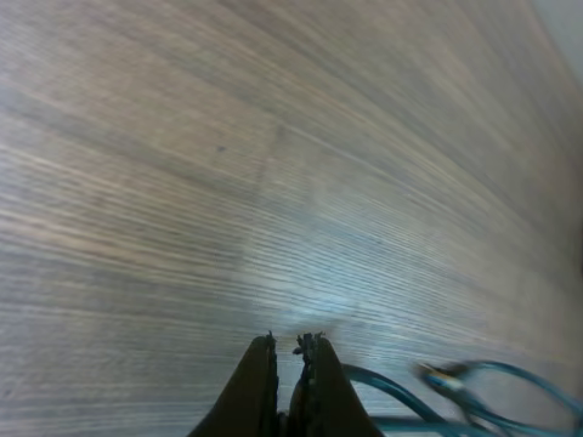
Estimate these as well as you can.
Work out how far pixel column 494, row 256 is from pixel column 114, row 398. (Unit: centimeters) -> roughly 36.9 cm
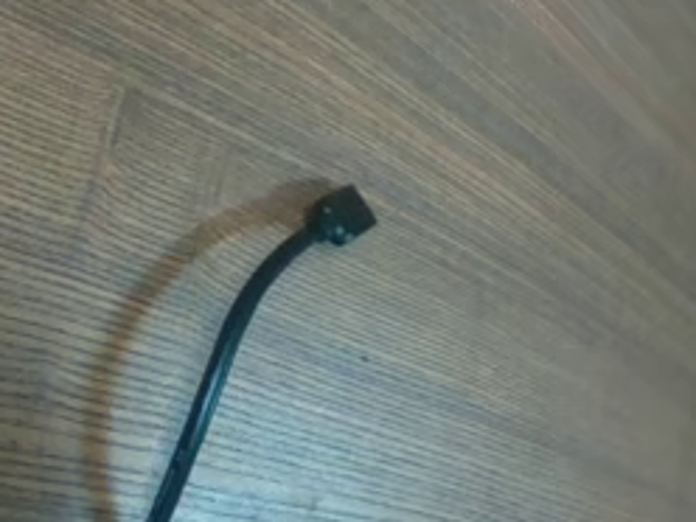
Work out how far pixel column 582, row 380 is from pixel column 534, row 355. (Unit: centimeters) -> roughly 4.1 cm
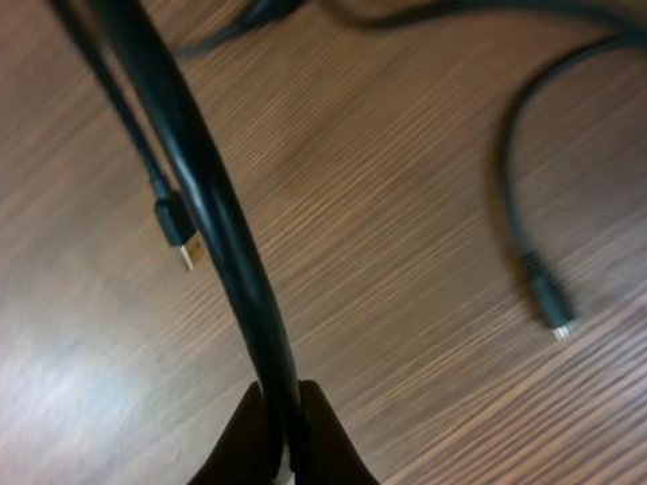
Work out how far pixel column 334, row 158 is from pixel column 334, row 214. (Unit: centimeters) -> roughly 3.0 cm
